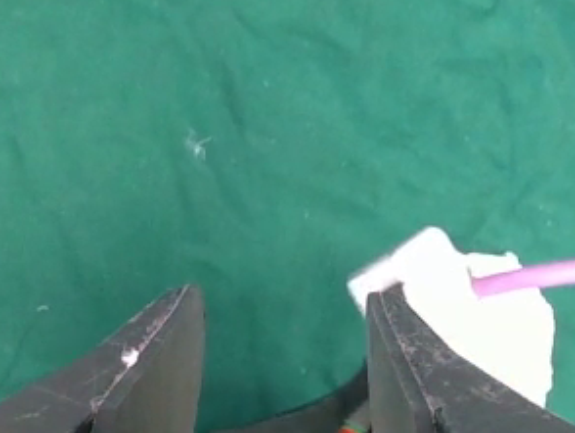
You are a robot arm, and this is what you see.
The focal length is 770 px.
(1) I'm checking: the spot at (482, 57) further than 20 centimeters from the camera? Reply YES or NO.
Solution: YES.
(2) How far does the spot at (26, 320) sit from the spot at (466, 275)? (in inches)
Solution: About 7.6 inches.
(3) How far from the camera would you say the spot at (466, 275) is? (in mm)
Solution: About 263 millimeters.
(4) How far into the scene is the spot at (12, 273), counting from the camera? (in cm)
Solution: About 33.6 centimeters.
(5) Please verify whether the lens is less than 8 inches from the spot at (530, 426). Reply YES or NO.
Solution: YES.
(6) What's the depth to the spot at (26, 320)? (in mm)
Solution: About 339 millimeters.
